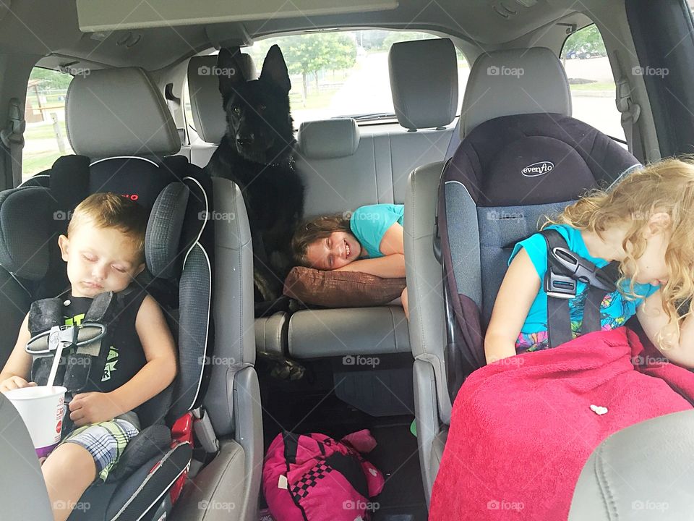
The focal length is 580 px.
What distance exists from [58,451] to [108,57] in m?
2.03

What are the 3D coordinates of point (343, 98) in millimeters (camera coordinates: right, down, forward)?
(-19, -937, 3373)

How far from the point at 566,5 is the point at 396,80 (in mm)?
767

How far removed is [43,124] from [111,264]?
100cm

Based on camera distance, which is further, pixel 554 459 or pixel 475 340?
pixel 475 340

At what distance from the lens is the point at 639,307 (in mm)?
1647

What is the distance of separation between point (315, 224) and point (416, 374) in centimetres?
121

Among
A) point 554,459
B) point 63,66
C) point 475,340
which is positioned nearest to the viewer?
point 554,459

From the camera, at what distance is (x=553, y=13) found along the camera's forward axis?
2.53 m

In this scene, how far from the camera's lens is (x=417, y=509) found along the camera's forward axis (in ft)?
7.26

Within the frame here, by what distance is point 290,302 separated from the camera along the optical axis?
2670 mm

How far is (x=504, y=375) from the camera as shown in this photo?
1.40m

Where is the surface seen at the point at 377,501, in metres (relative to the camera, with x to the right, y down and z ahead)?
(0.12, 0.93, 2.27)

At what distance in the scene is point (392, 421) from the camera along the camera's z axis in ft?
9.04

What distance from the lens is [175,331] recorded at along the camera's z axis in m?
1.64

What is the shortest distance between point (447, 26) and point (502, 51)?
1.31m

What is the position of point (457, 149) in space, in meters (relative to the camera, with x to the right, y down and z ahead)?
(0.35, -0.35, 1.87)

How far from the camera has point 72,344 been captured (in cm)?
147

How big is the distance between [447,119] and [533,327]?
1460 millimetres

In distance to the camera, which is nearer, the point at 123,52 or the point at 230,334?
the point at 230,334

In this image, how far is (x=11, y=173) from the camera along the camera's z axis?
2189 millimetres

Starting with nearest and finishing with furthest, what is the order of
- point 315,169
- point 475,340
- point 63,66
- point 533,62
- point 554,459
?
point 554,459 → point 475,340 → point 533,62 → point 63,66 → point 315,169

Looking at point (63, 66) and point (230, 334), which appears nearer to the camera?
point (230, 334)
